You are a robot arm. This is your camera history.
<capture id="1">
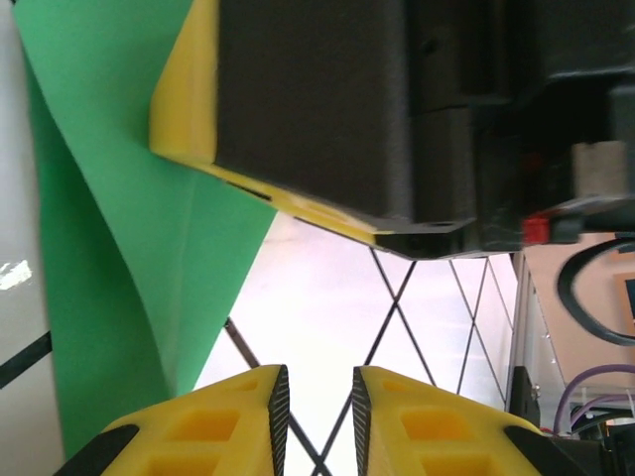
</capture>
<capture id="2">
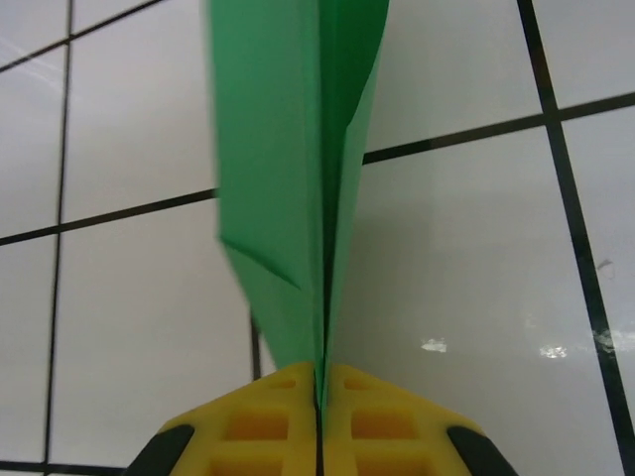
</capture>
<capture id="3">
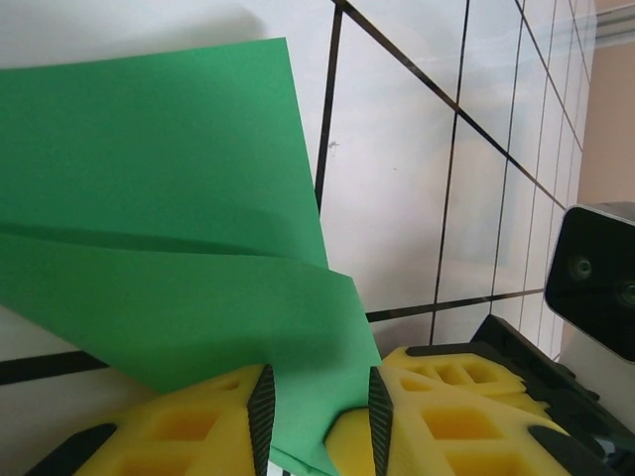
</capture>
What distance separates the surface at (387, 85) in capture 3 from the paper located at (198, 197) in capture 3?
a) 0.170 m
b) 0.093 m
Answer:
b)
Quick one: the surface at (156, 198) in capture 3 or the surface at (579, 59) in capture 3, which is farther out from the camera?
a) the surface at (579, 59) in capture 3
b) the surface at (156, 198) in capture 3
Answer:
a)
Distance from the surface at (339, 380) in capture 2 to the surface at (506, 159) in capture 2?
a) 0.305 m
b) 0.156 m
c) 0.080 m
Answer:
c)
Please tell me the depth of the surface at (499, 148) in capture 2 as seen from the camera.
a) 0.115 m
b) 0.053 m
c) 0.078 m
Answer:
a)
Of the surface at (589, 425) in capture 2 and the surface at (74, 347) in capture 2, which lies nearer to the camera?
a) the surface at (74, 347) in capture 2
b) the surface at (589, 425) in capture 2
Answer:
b)
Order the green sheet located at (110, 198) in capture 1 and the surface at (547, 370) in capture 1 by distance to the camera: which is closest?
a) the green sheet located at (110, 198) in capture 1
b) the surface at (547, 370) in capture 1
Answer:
a)
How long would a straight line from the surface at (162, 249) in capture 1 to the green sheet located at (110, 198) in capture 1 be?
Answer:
0.019 m
